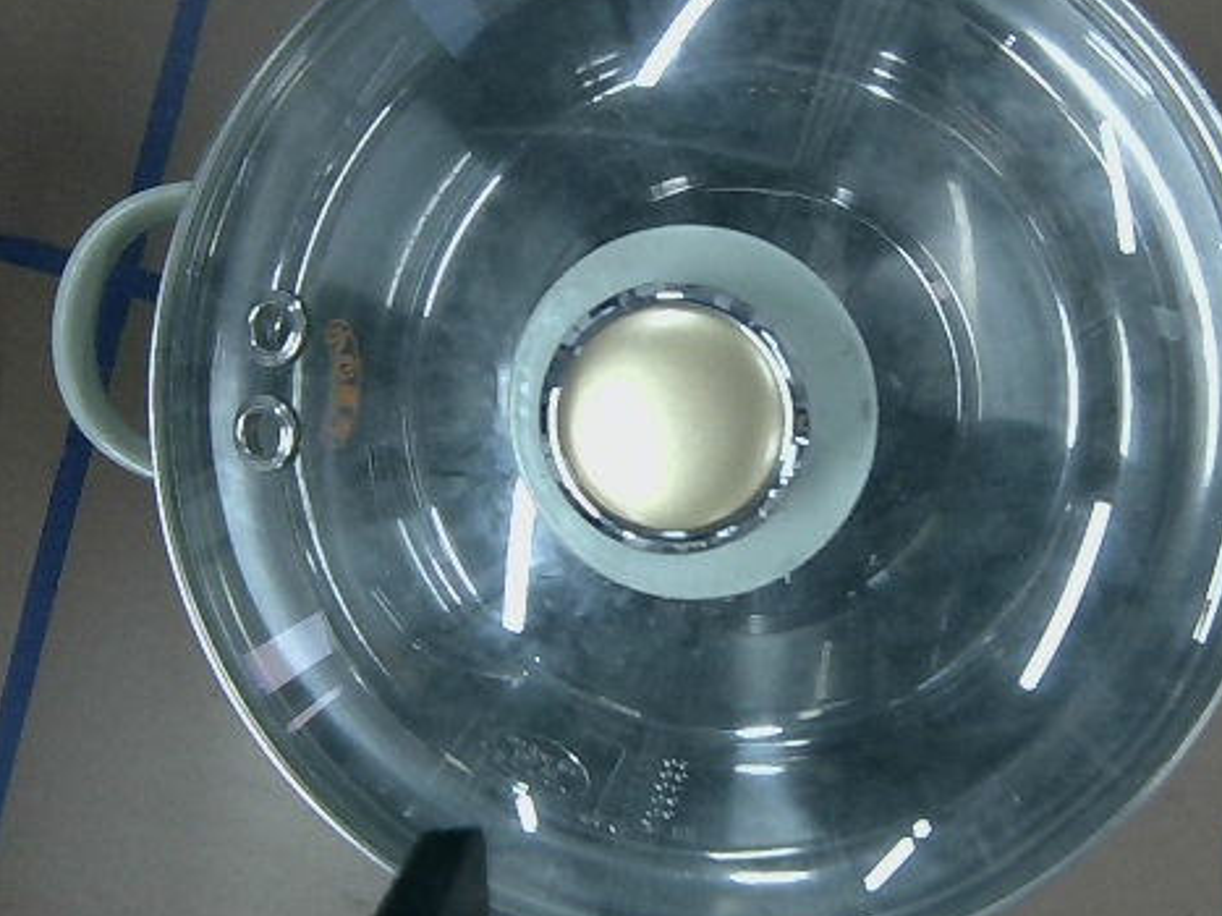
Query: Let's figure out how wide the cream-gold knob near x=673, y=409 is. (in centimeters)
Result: From the image, the width of the cream-gold knob near x=673, y=409 is estimated at 3.9 cm.
